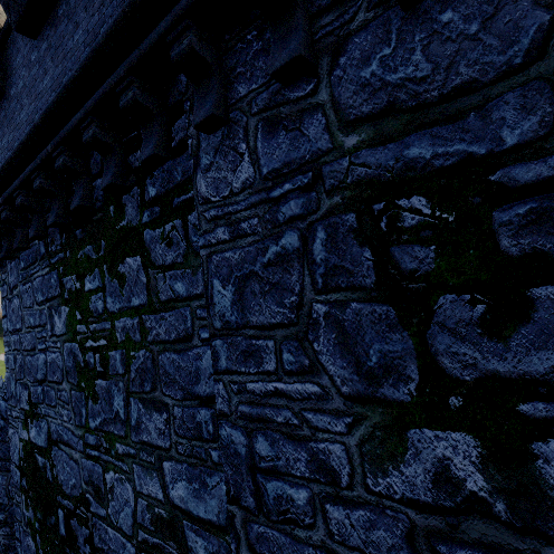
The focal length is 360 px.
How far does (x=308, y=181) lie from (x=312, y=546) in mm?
2908

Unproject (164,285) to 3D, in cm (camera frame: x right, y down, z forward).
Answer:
(-129, 10, 416)

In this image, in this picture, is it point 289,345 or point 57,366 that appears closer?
point 289,345

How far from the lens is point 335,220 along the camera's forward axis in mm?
2659

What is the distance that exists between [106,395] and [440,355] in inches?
186

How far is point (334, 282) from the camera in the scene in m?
2.67

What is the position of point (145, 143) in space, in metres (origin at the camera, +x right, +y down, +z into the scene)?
(-1.48, -1.51, 4.08)

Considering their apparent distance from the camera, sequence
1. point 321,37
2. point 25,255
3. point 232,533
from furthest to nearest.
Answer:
1. point 25,255
2. point 232,533
3. point 321,37

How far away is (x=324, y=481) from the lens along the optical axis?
2.76m

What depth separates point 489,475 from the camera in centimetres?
202

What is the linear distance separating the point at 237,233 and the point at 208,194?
1.96 ft

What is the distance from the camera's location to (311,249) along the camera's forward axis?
2.81m

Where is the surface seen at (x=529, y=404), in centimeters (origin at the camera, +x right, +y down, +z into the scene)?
(136, 69, 189)

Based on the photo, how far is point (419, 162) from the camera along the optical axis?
225 cm

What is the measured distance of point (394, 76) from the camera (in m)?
2.35

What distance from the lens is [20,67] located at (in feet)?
19.2

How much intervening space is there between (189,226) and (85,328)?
9.89 ft

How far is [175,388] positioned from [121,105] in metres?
3.20

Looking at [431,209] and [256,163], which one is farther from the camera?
[256,163]

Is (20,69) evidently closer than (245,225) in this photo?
No

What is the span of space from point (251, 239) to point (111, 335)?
3.00 metres

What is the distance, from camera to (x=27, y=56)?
5.63 metres

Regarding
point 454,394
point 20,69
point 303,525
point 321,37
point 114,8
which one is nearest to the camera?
point 454,394
